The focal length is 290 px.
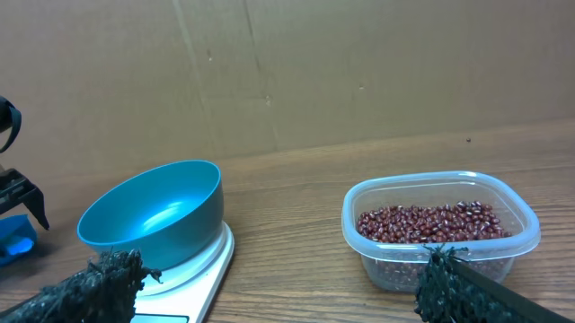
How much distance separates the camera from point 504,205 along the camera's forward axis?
27.3 cm

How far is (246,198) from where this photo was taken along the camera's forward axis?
499 mm

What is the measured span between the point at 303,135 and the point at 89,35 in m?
0.503

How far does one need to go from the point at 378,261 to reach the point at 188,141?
0.548 metres

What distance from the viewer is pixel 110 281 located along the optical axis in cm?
7.7

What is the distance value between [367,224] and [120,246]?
9.79 inches

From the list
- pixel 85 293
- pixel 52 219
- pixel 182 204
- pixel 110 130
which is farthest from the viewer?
pixel 110 130

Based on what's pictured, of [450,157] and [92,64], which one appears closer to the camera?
[450,157]

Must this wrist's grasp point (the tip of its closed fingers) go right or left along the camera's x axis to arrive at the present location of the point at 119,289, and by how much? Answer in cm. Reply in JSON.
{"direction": "left", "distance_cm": 4.7}

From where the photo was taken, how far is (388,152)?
544 millimetres

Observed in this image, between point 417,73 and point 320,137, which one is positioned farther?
point 320,137

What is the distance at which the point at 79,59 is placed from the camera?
643 mm

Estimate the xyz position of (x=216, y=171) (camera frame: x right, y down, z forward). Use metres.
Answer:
(-0.087, 0.015, 0.374)

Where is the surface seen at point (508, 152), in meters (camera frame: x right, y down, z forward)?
(0.358, -0.012, 0.461)

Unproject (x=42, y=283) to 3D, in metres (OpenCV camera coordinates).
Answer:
(-0.340, 0.173, 0.406)

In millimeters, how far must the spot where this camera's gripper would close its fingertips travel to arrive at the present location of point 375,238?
222

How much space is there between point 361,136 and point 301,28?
245 mm

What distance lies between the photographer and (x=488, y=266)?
0.759ft

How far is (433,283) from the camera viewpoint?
0.091 metres

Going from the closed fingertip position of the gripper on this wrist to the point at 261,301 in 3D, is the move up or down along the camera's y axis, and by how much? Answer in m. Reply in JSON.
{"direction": "down", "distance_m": 0.114}

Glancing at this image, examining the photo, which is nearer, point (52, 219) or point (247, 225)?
point (247, 225)

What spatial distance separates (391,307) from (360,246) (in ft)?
0.240

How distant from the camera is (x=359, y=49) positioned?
1.760ft

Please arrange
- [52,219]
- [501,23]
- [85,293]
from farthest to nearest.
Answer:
[52,219] > [501,23] > [85,293]

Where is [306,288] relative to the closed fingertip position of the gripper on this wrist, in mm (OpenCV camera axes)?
(23, 101, 214)

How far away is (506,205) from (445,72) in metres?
0.339

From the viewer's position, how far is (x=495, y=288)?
68mm
